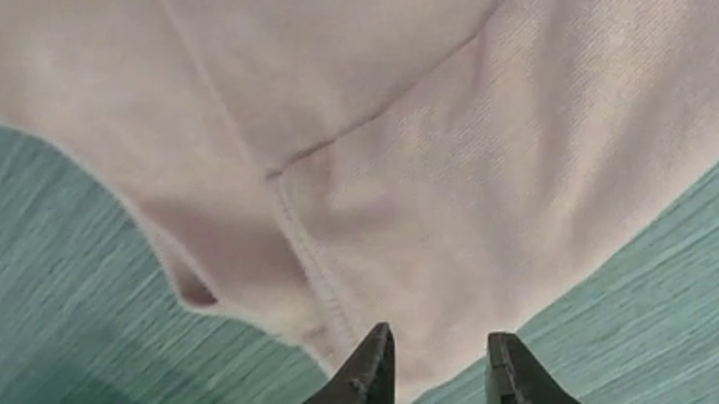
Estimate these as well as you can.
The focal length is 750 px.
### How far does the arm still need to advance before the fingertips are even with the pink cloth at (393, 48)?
About 55 millimeters

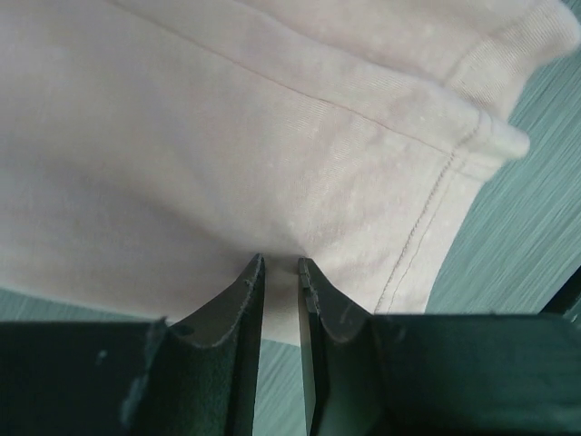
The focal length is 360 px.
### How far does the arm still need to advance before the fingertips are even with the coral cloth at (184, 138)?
About 24 millimeters

